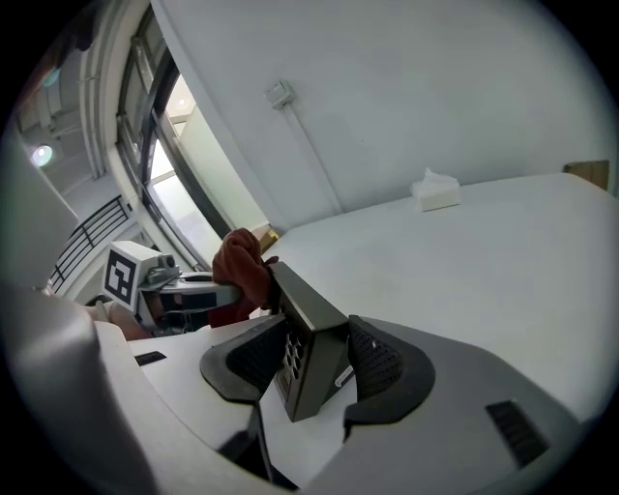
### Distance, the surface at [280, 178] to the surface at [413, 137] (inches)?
Around 20.0 inches.

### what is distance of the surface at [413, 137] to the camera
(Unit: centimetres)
Roughly 32.9 centimetres.

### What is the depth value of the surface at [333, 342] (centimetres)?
About 8.6 centimetres.

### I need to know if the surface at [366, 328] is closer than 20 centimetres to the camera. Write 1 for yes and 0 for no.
1

